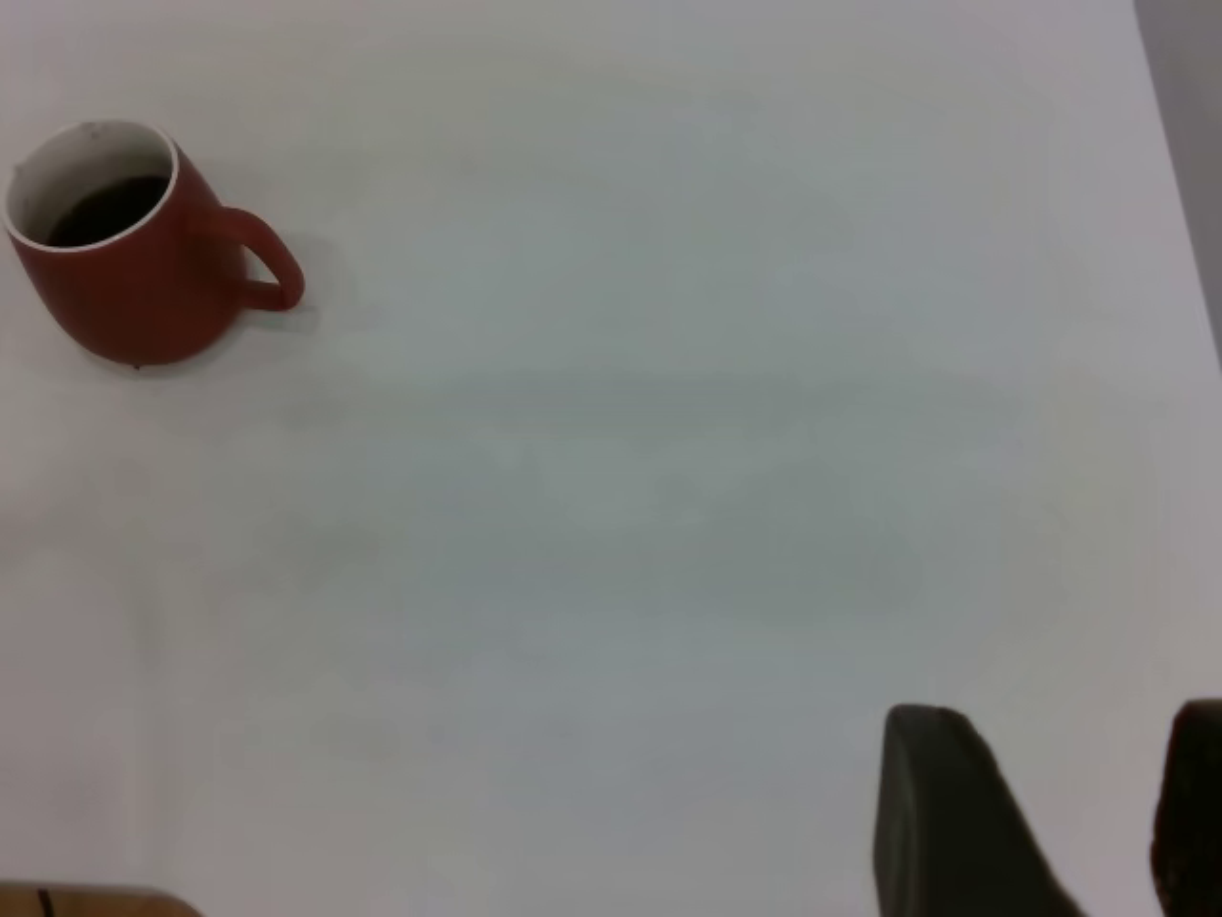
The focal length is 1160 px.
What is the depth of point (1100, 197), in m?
0.605
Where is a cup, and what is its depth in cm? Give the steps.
Location: (125, 289)
Opposite edges: (45, 307), (214, 194)
Apparent size = √((214 − 45)² + (307 − 194)²) = 203 px
True size ≈ 9.1 cm
Depth = focal length × true size / apparent size = 1160 × 9.1 / 203 = 52.0 cm
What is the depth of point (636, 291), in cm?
58.3
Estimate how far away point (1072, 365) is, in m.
0.556
